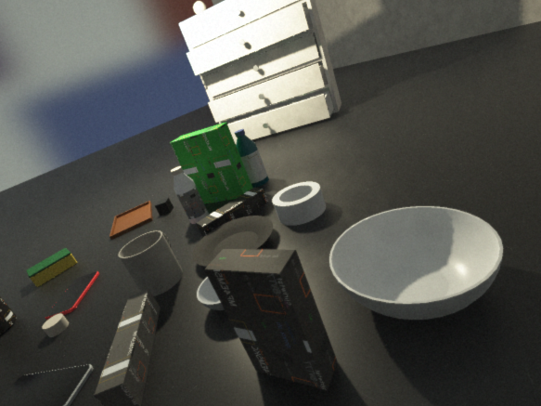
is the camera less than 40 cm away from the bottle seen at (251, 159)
No.

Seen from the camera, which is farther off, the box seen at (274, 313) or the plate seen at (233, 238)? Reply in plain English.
Farther: the plate

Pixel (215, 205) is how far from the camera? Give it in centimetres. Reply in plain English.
I'd estimate 96.4 cm.

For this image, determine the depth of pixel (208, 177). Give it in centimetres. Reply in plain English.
Roughly 95.3 cm.

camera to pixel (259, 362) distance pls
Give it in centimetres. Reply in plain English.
Estimated at 38.8 cm.

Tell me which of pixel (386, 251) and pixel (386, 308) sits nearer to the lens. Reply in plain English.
Pixel (386, 308) is closest.

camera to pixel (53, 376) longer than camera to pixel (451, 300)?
Yes.

